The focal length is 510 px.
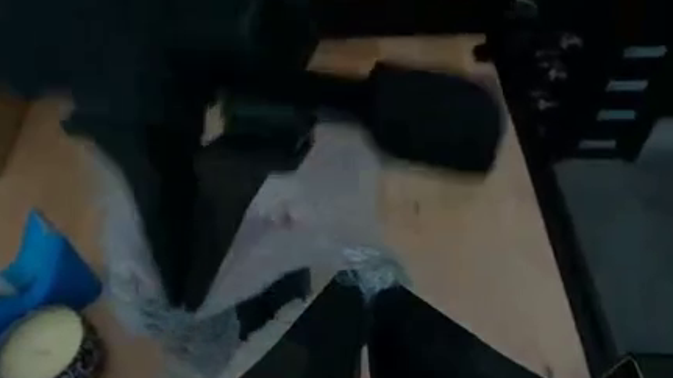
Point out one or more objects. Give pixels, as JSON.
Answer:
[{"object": "clear sheet", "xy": [348, 267]}]

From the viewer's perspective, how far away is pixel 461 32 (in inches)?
23.14

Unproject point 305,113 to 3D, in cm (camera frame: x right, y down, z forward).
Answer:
(-1.0, -2.4, 16.1)

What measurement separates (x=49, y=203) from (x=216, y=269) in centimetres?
32.9

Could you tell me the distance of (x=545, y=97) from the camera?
2.128 feet

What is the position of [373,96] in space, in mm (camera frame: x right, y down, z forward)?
(10, -26, 143)

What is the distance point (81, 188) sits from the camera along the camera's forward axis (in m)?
0.449

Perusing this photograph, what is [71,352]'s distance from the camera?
30.4 centimetres

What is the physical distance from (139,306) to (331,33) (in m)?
0.431

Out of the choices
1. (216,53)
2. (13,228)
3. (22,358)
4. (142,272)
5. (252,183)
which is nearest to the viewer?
(216,53)

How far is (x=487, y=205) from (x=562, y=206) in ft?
0.193

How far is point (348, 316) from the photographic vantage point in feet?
0.269

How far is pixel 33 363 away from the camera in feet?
0.988

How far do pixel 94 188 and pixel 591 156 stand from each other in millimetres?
626

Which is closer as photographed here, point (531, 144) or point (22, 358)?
point (22, 358)

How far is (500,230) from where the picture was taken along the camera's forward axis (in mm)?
401

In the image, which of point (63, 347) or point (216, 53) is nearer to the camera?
point (216, 53)

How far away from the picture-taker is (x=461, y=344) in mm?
72
